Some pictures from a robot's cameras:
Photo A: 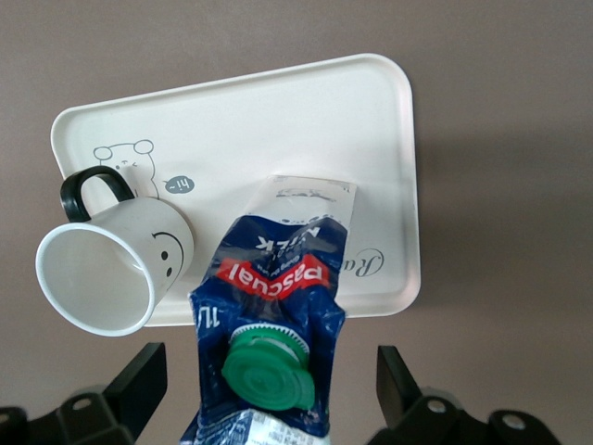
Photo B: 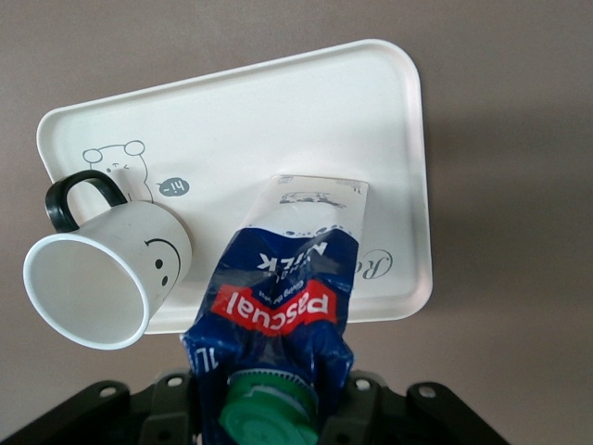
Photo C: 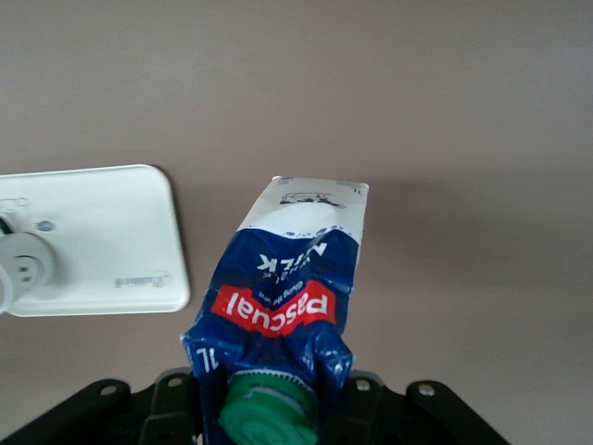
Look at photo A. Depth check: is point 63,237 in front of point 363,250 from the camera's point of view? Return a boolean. True
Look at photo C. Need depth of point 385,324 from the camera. About 20.6 inches.
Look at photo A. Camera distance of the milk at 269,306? About 5.5 inches.
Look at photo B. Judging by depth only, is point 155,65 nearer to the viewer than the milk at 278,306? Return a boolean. False
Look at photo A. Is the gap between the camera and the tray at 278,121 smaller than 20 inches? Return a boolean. True
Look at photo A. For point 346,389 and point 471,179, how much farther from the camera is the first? About 3.7 inches.
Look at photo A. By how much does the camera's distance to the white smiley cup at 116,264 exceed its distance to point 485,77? About 3.1 inches.
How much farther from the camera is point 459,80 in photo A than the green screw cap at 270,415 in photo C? 6.1 inches.
